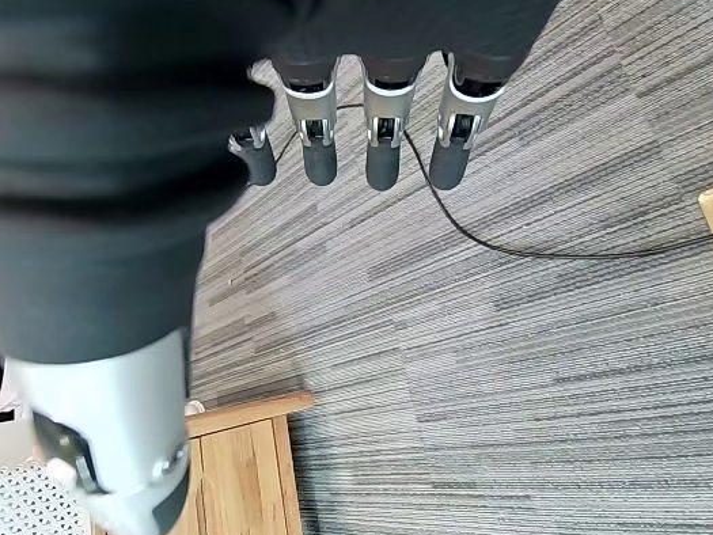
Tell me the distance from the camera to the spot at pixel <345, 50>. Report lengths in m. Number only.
0.075

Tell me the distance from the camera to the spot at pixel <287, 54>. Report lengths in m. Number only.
0.072

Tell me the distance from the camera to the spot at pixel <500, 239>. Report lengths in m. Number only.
0.591

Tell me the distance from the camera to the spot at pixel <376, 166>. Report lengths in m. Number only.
0.174

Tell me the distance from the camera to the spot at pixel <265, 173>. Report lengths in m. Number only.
0.155

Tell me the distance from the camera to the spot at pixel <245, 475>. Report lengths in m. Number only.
0.661

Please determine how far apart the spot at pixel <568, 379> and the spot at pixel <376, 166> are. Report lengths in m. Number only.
0.468

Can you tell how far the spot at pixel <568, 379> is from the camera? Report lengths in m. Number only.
0.527

